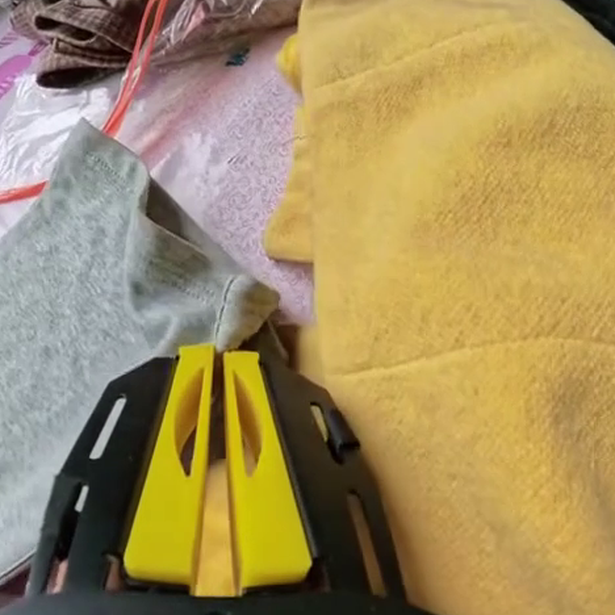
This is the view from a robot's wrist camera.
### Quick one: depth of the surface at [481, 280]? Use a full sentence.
The range from the camera to the surface at [481, 280] is 0.112 m.

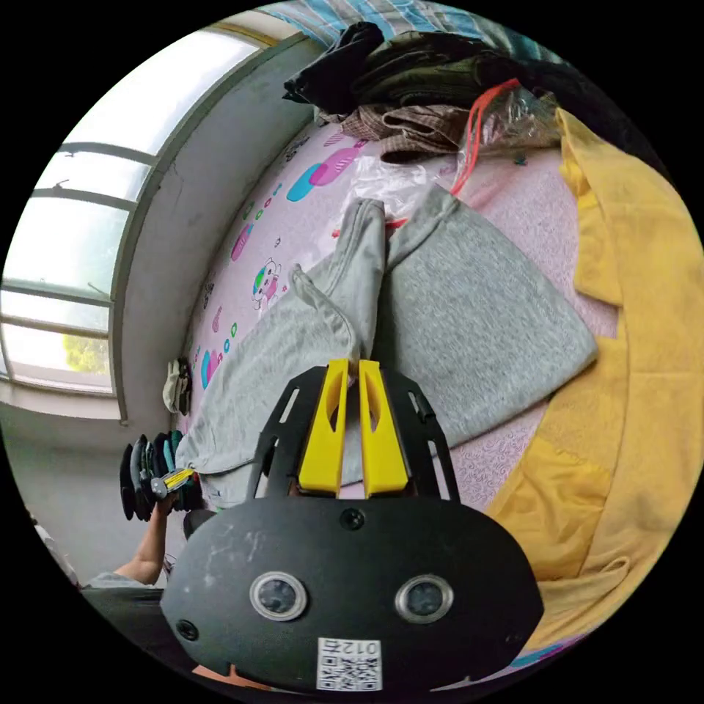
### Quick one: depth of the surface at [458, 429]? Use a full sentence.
The range from the camera to the surface at [458, 429] is 0.187 m.

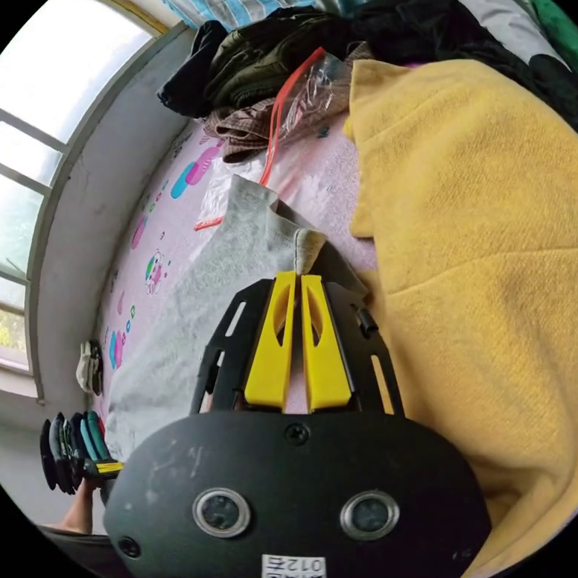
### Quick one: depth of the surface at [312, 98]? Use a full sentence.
The range from the camera to the surface at [312, 98] is 0.249 m.

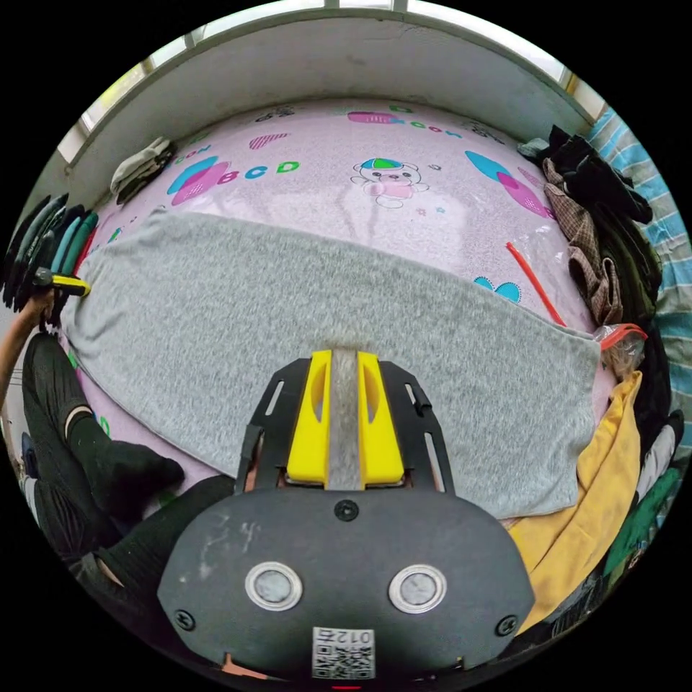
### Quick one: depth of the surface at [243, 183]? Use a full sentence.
The range from the camera to the surface at [243, 183] is 0.260 m.

